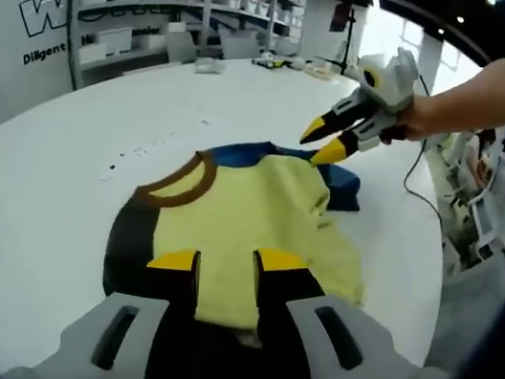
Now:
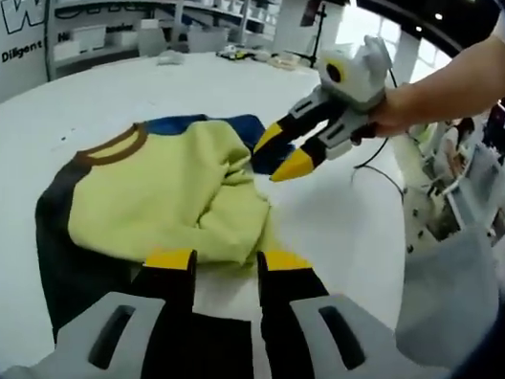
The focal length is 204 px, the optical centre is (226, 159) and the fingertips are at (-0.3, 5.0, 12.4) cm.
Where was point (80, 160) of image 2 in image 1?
[143, 198]
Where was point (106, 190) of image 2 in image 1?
[187, 242]
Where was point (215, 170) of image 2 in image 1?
[309, 219]
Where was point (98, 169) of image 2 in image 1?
[168, 212]
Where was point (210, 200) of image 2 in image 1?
[310, 251]
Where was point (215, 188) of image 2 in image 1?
[312, 238]
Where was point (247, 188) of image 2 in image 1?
[330, 231]
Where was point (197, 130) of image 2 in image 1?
[275, 167]
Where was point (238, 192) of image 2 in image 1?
[327, 238]
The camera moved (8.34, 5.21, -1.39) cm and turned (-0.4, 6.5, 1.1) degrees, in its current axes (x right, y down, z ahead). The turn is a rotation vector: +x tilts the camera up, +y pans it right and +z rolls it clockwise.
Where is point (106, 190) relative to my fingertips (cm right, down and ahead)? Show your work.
Same point in image 1: (187, 242)
Lens distortion: too large to triangulate
Estimated depth ≈ 21.8 cm
Right of the camera ≈ -14.9 cm
Down from the camera ≈ 3.9 cm
From the fingertips = (right, down, depth) - fingertips = (-14.9, 3.9, 21.8) - (-0.3, 5.0, 12.4) = (-14.6, -1.1, 9.4) cm
Would closing now pinch that exact spot? no
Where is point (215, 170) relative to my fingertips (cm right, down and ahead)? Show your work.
Same point in image 1: (309, 219)
Lens distortion: too large to triangulate
Estimated depth ≈ 23.3 cm
Right of the camera = (x - centre x) * depth / focal length = (215 - 226) * 23.3 / 204 = -1.3 cm
Down from the camera = (y - centre y) * depth / focal length = (170 - 159) * 23.3 / 204 = 1.3 cm
From the fingertips = (right, down, depth) - fingertips = (-1.3, 1.3, 23.3) - (-0.3, 5.0, 12.4) = (-1.0, -3.7, 10.9) cm
Would closing now pinch that exact spot? no
